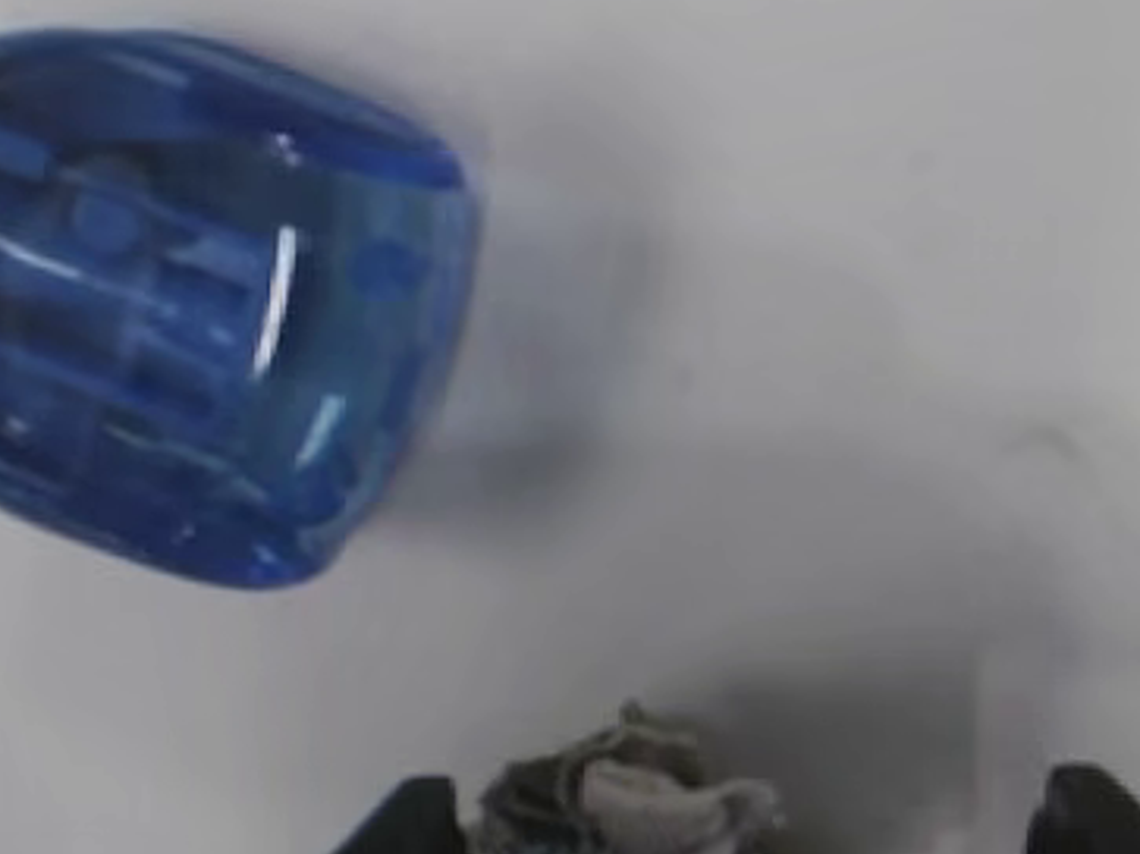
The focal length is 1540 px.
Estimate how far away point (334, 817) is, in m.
0.139
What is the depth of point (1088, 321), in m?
0.126
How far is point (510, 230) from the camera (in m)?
0.124
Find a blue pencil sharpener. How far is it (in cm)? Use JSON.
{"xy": [146, 302], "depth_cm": 11.1}
